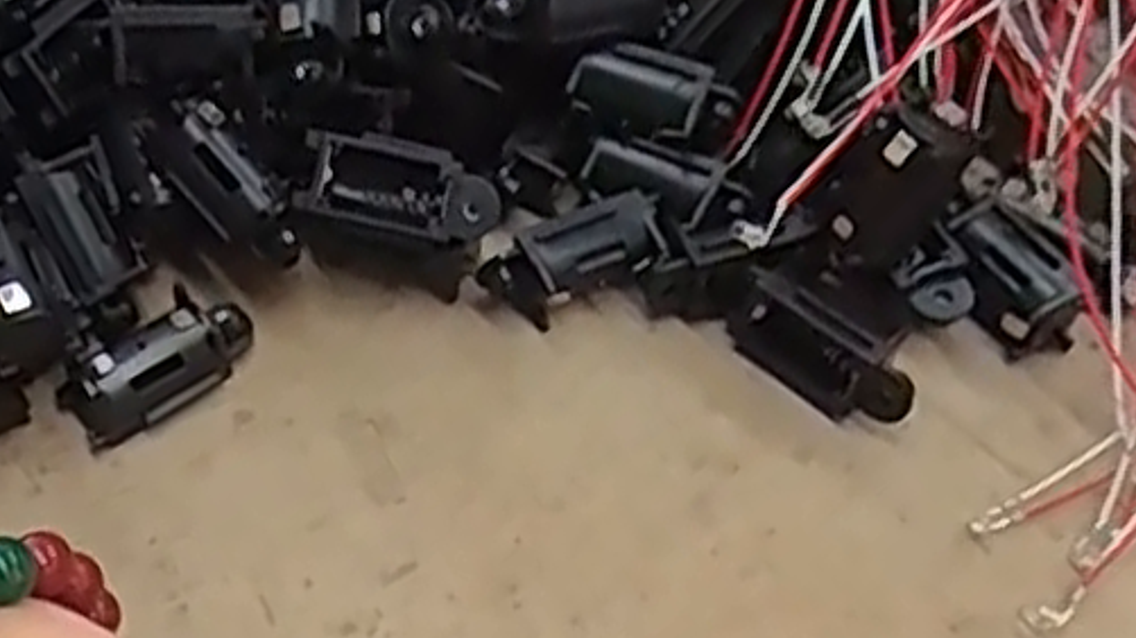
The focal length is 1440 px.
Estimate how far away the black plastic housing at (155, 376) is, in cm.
26.3
